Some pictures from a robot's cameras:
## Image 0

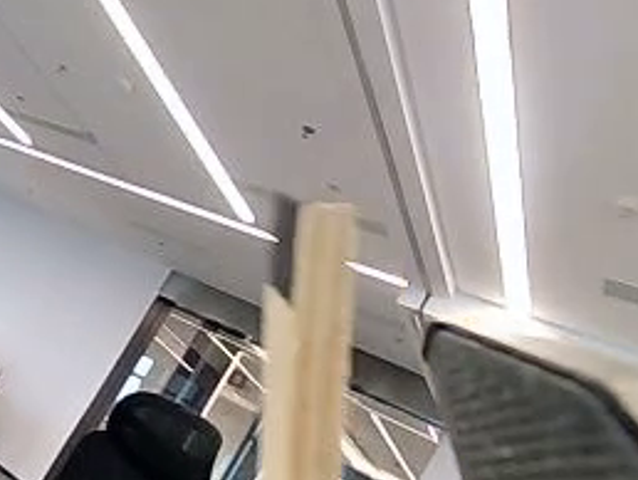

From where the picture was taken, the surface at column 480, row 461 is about 9.0 cm away.
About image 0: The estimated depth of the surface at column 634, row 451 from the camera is 6.6 cm.
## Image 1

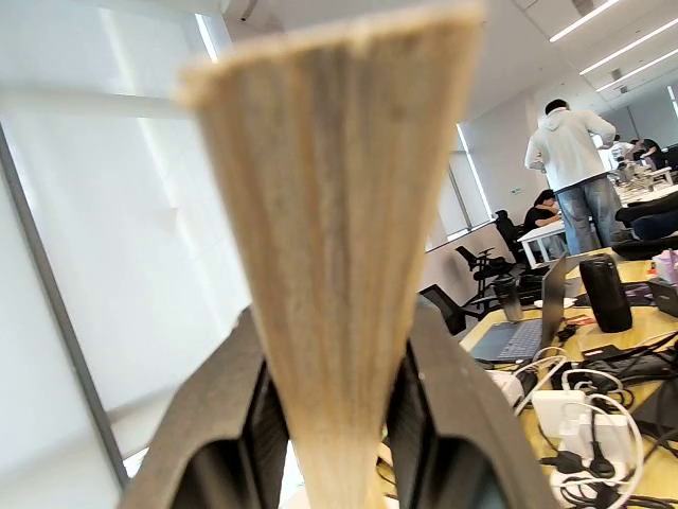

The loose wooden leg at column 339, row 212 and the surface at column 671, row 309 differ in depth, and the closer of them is the loose wooden leg at column 339, row 212.
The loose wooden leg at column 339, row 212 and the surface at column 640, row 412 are 77.2 cm apart.
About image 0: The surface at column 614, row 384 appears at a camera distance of 7.2 cm.
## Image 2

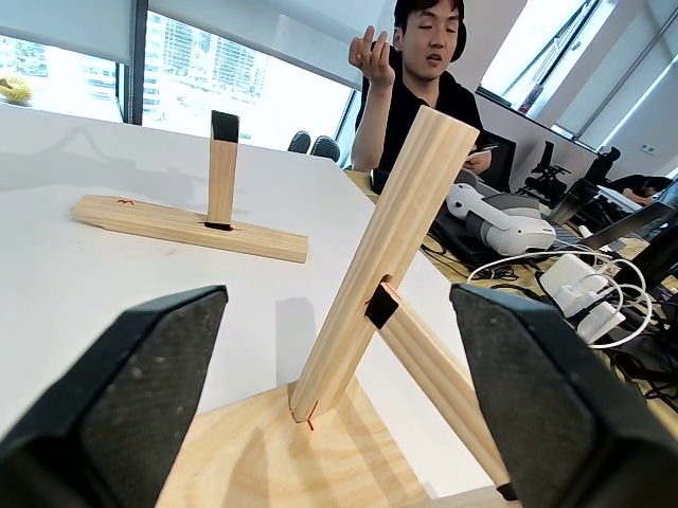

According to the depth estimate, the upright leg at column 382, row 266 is 19.2 cm from the camera.
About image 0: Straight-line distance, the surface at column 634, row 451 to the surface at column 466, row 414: 3.0 cm.
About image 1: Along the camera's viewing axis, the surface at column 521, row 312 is 126.6 cm out.
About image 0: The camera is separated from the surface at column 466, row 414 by 9.5 cm.
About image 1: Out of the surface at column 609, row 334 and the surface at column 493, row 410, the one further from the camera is the surface at column 609, row 334.
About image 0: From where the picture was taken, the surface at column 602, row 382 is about 7.3 cm away.
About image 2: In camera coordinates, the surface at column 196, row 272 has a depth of 32.6 cm.
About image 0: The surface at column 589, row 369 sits 7.6 cm from the camera.
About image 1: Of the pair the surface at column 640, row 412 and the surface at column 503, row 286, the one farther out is the surface at column 503, row 286.
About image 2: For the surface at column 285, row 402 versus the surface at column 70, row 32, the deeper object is the surface at column 70, row 32.
